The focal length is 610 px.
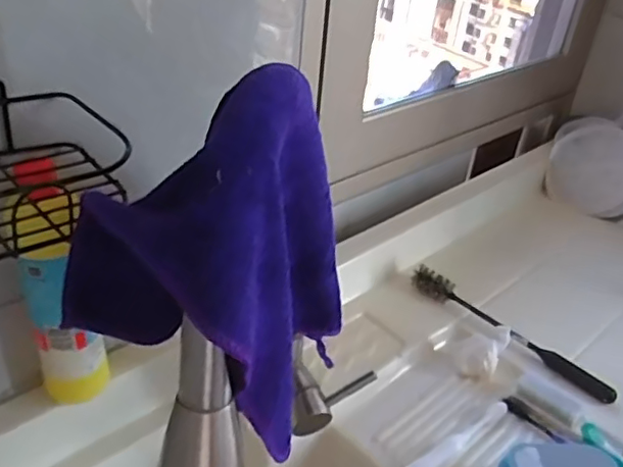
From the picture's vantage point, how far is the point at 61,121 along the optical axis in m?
0.475

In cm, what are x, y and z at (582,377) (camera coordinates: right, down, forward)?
(32.3, 17.2, 70.9)

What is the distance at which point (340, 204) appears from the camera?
81.1 cm

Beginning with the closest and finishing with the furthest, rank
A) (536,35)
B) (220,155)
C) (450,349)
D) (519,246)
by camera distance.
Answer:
(220,155), (450,349), (519,246), (536,35)

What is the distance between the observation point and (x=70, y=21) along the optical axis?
0.445 m

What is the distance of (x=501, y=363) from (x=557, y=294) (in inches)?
6.45

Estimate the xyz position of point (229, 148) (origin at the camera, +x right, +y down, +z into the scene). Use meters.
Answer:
(-0.039, -0.041, 0.291)

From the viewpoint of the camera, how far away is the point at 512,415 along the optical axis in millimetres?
673

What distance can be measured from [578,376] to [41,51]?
2.139 ft

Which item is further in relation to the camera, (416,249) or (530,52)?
(530,52)

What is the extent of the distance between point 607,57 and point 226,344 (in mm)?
1017

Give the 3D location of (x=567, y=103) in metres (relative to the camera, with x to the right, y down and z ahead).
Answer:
(0.484, -0.247, 1.111)

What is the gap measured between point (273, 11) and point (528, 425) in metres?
0.518

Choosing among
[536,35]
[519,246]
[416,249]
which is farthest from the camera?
[536,35]

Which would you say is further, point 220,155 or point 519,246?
point 519,246

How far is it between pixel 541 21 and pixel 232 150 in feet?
3.753

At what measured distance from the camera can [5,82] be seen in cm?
43.7

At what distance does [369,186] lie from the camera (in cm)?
81.0

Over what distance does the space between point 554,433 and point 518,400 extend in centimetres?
5.0

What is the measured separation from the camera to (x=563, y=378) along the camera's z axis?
0.710m

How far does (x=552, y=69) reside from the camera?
0.986 m

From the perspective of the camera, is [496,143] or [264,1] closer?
[264,1]

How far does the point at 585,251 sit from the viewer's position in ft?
2.997
